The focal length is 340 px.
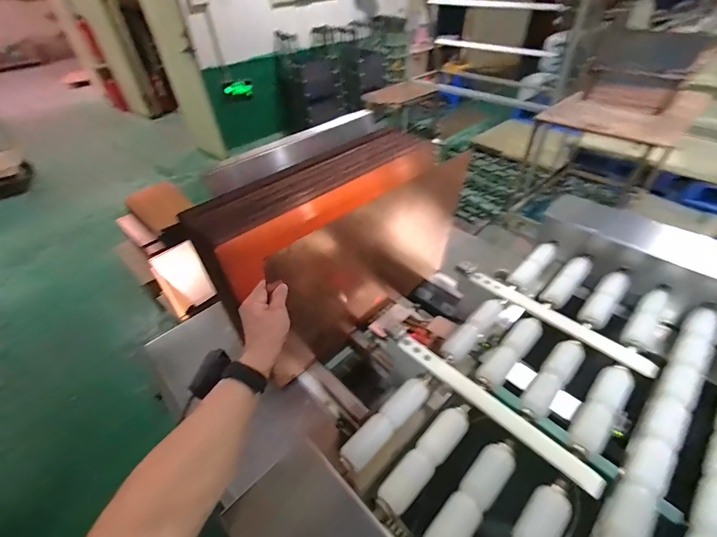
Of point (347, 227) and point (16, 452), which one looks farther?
point (16, 452)

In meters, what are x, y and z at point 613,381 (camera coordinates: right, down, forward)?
(0.451, 0.201, 0.604)

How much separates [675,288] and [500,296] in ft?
1.357

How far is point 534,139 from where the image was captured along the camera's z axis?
2375 mm

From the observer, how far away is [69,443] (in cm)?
165.0

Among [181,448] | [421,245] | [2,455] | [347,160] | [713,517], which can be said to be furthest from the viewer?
[2,455]

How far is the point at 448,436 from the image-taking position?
54.8cm

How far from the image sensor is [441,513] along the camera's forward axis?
477 mm

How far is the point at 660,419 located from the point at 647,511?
163 mm

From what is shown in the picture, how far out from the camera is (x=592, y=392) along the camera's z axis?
1.968ft

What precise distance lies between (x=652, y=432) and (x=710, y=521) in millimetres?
114

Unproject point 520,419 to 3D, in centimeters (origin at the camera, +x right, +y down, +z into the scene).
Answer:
(26.8, 25.0, 56.5)

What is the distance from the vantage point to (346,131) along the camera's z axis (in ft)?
3.977

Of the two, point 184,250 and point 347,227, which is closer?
point 347,227

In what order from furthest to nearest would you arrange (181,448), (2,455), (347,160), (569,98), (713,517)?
(569,98) > (2,455) > (347,160) > (713,517) > (181,448)

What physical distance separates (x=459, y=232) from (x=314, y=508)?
114.6cm

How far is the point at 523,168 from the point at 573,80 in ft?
1.938

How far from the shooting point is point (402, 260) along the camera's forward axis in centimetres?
93.7

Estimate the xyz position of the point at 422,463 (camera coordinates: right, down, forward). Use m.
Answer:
(0.098, 0.301, 0.526)

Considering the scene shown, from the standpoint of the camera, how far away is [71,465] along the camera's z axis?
166.2 cm

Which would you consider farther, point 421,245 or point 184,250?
point 184,250

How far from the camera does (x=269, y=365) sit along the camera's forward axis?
1.690ft

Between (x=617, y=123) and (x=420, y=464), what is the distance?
2.517 meters
